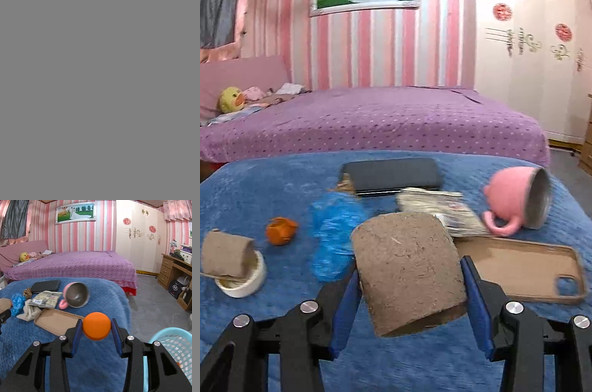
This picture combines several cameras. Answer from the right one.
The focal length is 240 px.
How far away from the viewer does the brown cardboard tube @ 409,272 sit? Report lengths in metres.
Around 0.101 metres.
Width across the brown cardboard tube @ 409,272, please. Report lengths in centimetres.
Best guess: 4.9 centimetres.
